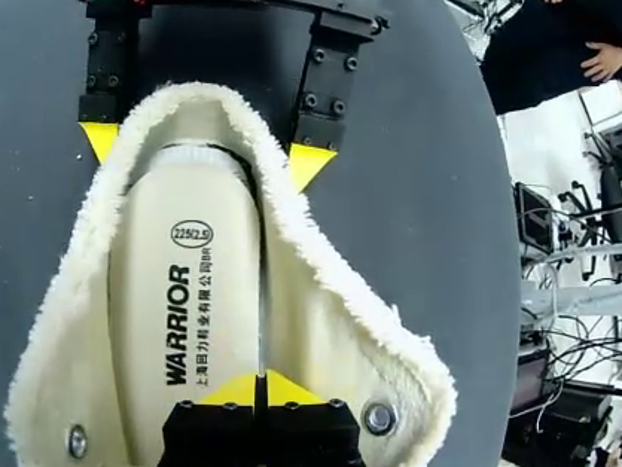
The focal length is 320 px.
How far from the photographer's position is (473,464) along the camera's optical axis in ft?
0.582

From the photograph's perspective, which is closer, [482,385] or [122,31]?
[122,31]

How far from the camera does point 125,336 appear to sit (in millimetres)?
88

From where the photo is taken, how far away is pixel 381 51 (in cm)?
20.7

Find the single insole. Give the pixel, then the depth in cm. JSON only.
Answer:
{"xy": [174, 327], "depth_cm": 9.6}

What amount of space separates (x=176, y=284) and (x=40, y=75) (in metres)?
0.175

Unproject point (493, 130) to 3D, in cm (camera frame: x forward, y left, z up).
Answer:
(23.5, -16.3, 9.3)

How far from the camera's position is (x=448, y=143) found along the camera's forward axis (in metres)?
0.208

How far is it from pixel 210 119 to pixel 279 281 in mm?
70

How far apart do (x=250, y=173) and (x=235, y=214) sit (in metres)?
0.019

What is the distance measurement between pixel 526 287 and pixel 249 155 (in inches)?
45.30

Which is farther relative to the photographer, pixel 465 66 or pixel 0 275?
pixel 465 66

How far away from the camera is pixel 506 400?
195mm

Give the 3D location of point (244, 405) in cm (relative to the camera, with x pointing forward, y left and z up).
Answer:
(7.3, 1.6, -4.6)

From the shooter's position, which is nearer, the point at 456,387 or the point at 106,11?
the point at 106,11

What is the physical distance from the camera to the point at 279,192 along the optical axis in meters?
0.102

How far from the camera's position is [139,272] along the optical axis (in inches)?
3.79

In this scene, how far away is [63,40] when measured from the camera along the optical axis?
133 millimetres
